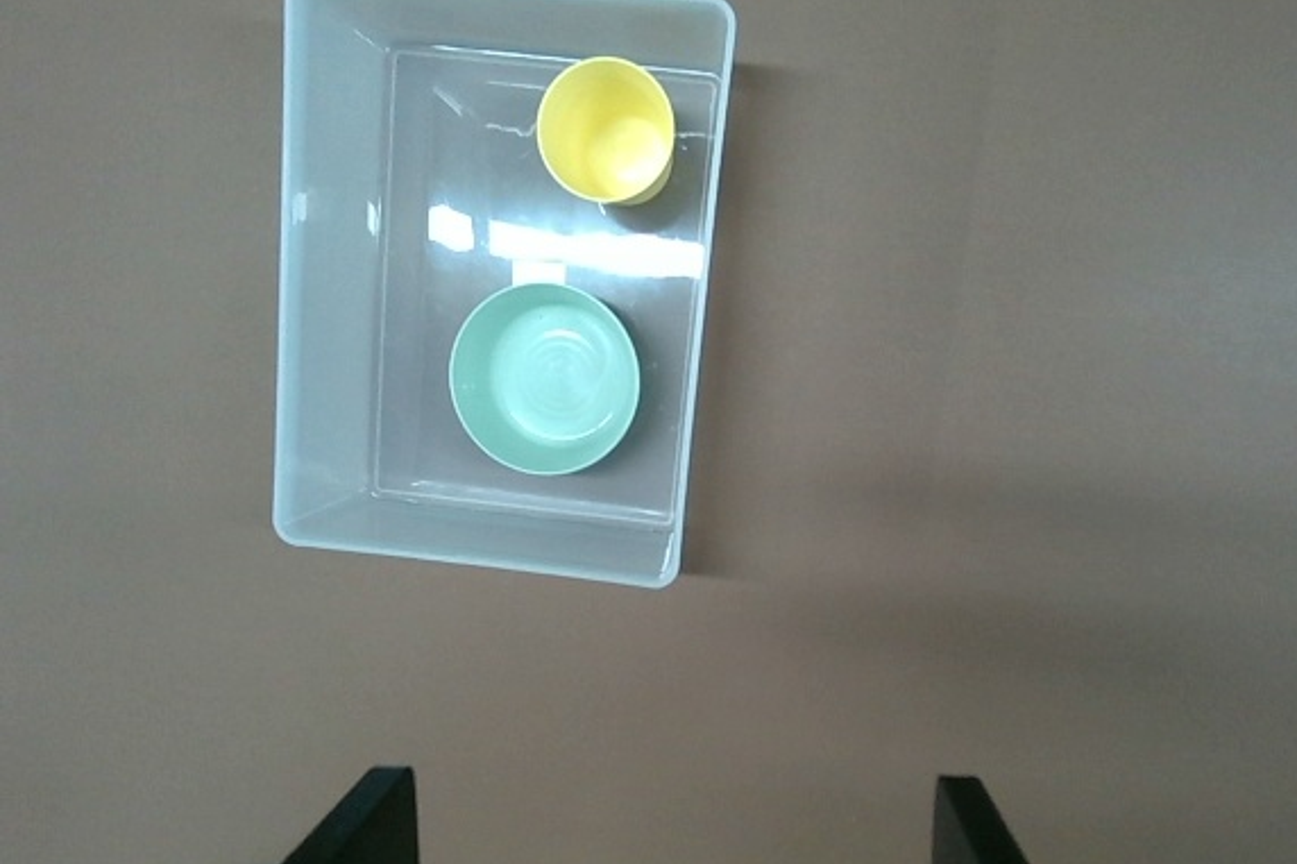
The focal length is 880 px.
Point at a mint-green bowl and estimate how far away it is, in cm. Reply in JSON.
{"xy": [547, 382], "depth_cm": 59.3}
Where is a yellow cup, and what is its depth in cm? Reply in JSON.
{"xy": [606, 130], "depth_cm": 56.0}
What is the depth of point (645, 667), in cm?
62.5
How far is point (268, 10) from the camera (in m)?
0.562
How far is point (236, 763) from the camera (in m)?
0.651
